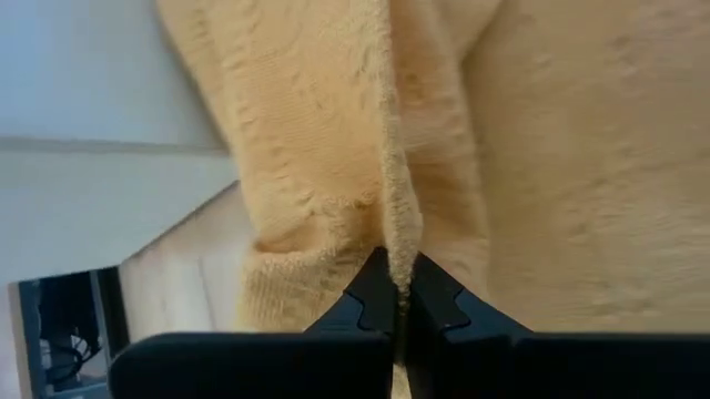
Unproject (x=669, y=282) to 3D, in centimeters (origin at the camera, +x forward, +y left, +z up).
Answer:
(10.1, -8.9, -2.3)

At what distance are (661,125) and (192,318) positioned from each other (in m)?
0.306

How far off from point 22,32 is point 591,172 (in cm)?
20.7

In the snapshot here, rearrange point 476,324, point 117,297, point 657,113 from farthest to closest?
point 117,297 → point 657,113 → point 476,324

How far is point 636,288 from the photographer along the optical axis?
10.6cm

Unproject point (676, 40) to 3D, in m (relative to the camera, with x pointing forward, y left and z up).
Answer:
(0.095, -0.085, 0.043)

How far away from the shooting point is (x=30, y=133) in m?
0.137

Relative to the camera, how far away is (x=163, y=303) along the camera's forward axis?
0.317 metres

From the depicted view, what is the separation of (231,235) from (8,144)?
0.414 feet

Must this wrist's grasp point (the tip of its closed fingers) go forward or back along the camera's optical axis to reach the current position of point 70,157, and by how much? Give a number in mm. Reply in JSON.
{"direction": "forward", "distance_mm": 40}

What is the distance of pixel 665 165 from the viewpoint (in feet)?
0.326

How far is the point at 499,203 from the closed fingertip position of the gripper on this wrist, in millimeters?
49

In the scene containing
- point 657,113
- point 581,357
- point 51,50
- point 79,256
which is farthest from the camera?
point 79,256

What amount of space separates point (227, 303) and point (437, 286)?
0.208 metres

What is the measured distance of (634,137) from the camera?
0.102 m

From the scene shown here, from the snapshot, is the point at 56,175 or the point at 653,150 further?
the point at 56,175

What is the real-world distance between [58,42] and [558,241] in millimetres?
202

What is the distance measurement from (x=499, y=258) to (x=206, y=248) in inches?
8.33

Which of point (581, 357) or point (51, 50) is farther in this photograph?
point (51, 50)

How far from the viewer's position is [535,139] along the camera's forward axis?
0.117 m

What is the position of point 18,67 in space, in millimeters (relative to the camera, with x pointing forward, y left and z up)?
(134, 127, 51)

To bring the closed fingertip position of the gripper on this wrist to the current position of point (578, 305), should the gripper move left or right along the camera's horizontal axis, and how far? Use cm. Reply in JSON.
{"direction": "right", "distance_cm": 6.1}

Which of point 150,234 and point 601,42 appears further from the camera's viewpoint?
point 150,234

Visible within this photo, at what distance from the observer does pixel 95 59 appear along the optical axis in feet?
0.492

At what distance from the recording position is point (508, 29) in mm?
120

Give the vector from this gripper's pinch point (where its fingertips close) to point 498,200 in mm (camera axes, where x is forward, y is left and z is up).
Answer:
(20, -41, 20)

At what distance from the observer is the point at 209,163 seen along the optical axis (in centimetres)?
19.7
